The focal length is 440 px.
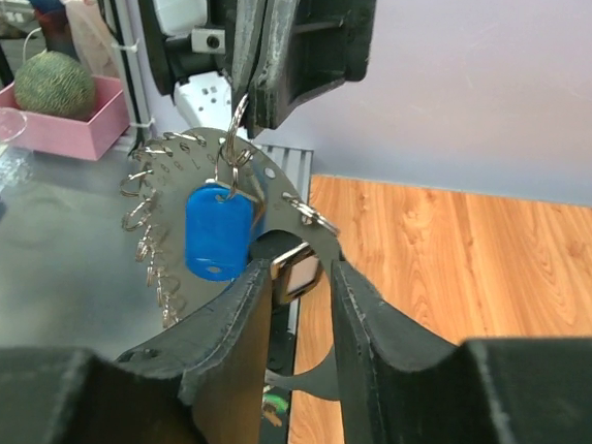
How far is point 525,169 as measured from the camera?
774 mm

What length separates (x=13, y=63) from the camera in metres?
1.716

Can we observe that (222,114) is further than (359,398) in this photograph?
Yes

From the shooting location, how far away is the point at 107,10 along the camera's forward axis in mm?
612

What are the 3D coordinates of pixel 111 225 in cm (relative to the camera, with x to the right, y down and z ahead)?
(-26.9, 0.5, 65.1)

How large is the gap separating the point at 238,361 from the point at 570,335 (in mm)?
650

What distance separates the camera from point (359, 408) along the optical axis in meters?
0.083

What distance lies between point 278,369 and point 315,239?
0.431 m

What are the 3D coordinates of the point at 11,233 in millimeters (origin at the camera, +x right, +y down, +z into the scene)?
(-399, 17, 627)

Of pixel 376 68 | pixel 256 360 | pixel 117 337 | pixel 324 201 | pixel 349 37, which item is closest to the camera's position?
pixel 256 360

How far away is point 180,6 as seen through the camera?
0.430 meters

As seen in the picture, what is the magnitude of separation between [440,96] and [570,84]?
0.626ft

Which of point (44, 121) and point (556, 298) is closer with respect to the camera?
point (556, 298)

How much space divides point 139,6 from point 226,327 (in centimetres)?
48.6

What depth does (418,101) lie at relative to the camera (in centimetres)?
70.2

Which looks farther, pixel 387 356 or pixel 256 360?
pixel 256 360

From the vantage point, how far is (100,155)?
726 millimetres

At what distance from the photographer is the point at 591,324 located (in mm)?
604

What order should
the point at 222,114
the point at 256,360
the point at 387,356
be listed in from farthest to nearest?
1. the point at 222,114
2. the point at 256,360
3. the point at 387,356

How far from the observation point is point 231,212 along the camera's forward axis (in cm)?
13.7

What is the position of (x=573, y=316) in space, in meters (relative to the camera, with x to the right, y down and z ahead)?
(0.390, 0.133, 0.611)

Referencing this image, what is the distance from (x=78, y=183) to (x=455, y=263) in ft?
1.950

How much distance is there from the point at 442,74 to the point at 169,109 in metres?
0.448
